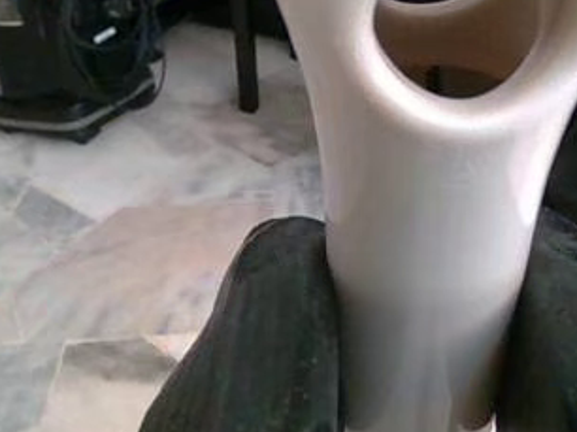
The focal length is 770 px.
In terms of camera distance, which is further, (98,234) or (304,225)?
(98,234)

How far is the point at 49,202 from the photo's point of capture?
4.275 feet

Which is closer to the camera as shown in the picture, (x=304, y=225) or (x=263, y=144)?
(x=304, y=225)

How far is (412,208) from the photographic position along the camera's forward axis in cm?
6.6

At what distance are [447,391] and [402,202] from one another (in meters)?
0.027

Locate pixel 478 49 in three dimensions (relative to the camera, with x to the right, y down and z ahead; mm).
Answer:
(17, -15, 69)

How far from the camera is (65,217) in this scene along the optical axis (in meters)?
1.273

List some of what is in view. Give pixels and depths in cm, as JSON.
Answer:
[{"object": "cream broom handle", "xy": [444, 34], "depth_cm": 7.0}]

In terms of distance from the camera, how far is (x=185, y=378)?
0.069m

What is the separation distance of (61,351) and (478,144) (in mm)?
1065

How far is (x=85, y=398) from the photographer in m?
1.001

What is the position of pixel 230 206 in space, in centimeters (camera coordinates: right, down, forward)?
(-9.3, -1.7, 129.2)

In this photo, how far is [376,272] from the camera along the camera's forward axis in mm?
73

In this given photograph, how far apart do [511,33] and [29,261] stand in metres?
1.203

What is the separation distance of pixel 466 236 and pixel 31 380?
1.038 meters

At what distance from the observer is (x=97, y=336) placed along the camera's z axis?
1.080 m

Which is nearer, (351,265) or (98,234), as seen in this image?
(351,265)

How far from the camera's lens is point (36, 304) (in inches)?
44.31
